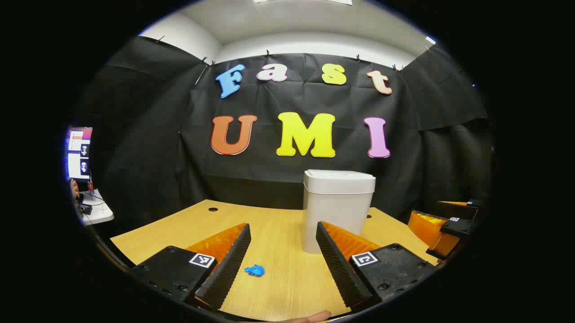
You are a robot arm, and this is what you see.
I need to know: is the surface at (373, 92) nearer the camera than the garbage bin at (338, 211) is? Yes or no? No.
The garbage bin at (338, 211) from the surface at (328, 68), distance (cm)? About 107.0 centimetres.
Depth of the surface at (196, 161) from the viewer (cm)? About 75.9 centimetres.
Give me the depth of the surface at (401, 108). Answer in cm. About 66.7 centimetres.
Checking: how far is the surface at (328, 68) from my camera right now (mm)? About 804 millimetres.
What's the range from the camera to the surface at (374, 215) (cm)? About 58.4 centimetres.
